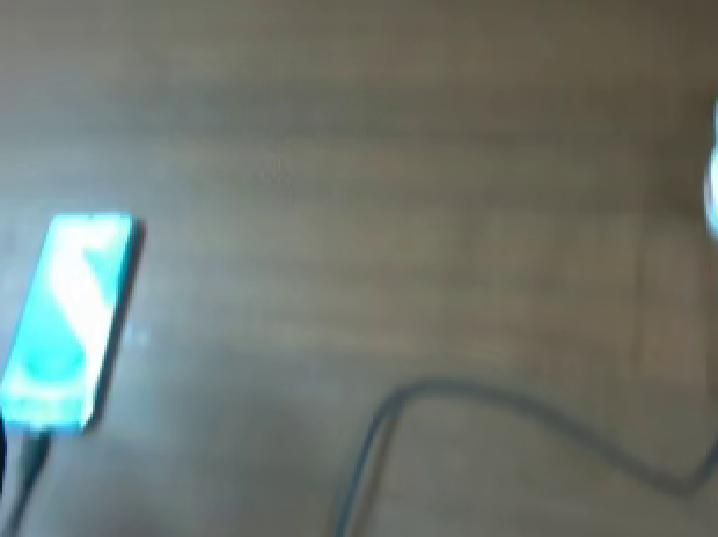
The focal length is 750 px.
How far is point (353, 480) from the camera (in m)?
0.42
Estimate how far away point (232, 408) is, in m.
0.46
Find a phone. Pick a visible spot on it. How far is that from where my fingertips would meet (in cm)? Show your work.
Where the fingertips would meet: pixel (363, 442), depth ≈ 9.5 cm
Phone: pixel (56, 376), depth ≈ 48.1 cm
Ahead = object depth - fingertip depth = 48.1 - 9.5 = 38.6 cm
Right of the fingertips ≈ -19.8 cm
Down from the fingertips ≈ 10.0 cm
Total distance = √(ahead² + right² + down²) = √(38.6² + (-19.8)² + 10.0²) = 44.5 cm
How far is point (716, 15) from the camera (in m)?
0.53
